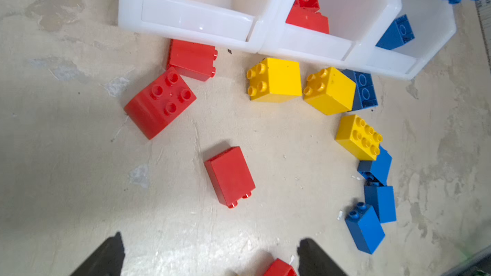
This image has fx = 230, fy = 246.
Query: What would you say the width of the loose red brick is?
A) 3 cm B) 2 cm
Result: A
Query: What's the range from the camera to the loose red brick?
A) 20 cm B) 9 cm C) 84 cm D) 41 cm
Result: A
